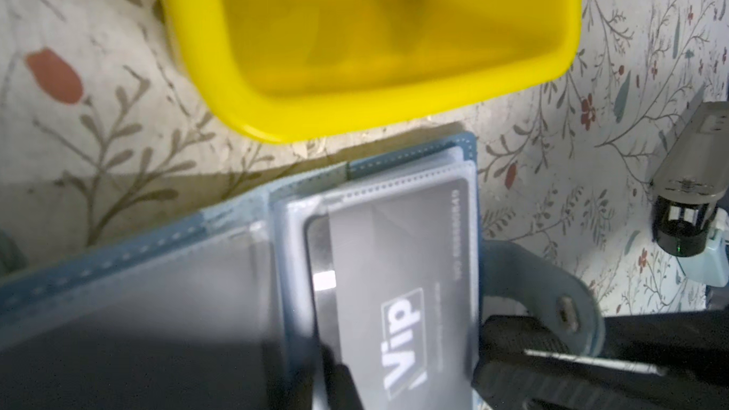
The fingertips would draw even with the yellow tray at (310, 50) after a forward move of 0.032 m.
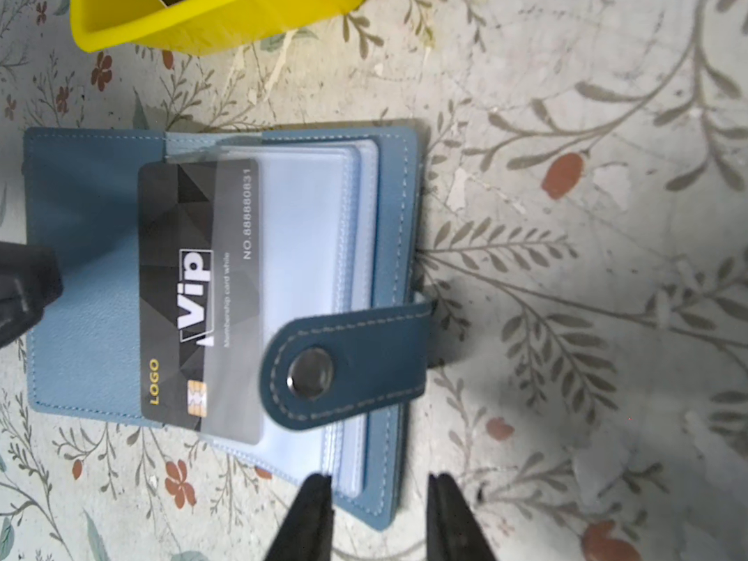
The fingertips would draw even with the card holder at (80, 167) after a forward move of 0.085 m.
